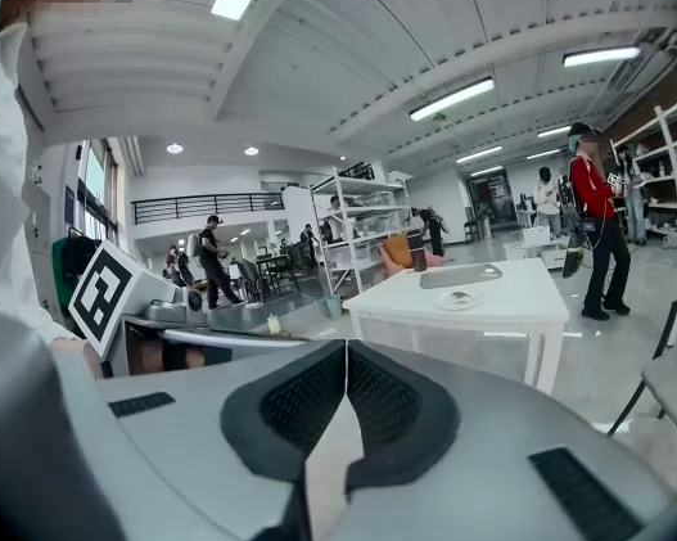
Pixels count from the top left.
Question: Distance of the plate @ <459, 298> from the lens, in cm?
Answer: Close to 58.8 cm.

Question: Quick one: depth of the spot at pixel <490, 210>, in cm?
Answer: 511.3 cm, roughly.

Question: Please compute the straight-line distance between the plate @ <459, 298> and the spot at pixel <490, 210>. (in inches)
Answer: Somewhere around 264.7 in.

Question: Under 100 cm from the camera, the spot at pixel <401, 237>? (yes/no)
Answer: No

